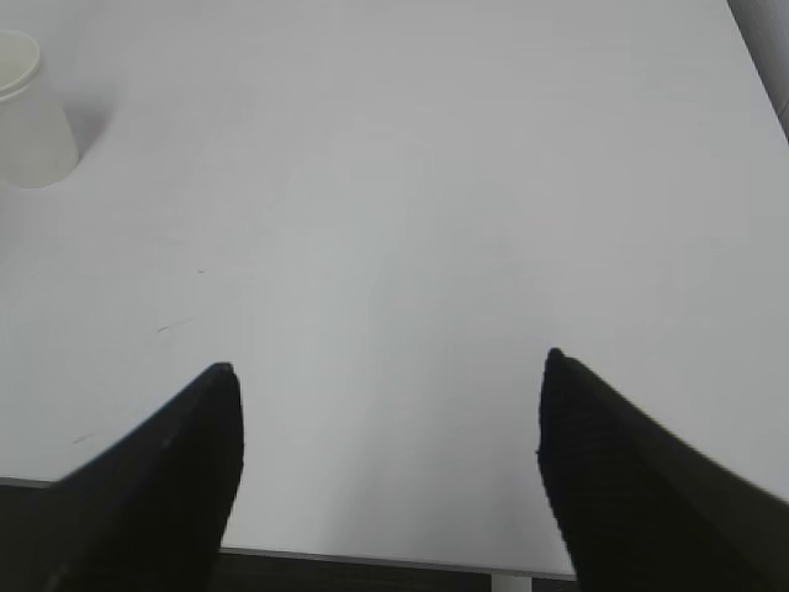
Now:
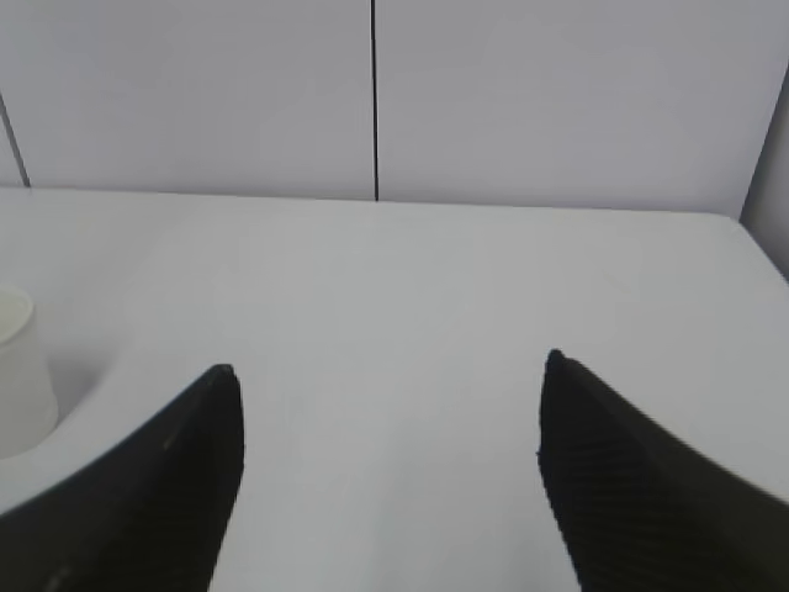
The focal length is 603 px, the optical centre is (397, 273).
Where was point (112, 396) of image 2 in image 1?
[123, 138]
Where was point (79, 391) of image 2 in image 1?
[92, 134]
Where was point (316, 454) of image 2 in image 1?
[309, 188]
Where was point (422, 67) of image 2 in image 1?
out of view
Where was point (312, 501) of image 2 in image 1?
[308, 223]
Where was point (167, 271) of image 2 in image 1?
[150, 19]
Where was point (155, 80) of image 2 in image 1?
out of view
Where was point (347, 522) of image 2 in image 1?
[337, 238]
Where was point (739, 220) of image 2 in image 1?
out of view
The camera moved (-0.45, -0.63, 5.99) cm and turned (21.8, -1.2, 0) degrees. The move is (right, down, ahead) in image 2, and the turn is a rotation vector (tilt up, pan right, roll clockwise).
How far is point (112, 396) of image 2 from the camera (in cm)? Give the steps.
Match in image 1: (123, 138)
Lens distortion: small
Corrected for the turn = (123, 138) rotated by (-21.8, 1.2, 0) degrees = (141, 371)
Shift in x = 141 - 112 = 29 px
Pixels from centre = 141 - 397 = -256 px
Depth = (focal length × move right - pixels from centre × move ahead) / shift = (603 × (-0.45) - (-256) × 5.99) / 29 = (-271.35 - (-1533.44)) / 29 = 1262.09 / 29 = 43.5 cm
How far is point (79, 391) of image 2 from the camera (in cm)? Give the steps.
Match in image 1: (92, 134)
Lens distortion: small
Corrected for the turn = (92, 134) rotated by (-21.8, 1.2, 0) degrees = (112, 367)
Shift in x = 112 - 79 = 33 px
Pixels from centre = 112 - 397 = -285 px
Depth = (focal length × move right - pixels from centre × move ahead) / shift = (603 × (-0.45) - (-285) × 5.99) / 33 = (-271.35 - (-1707.15)) / 33 = 1435.8 / 33 = 43.5 cm
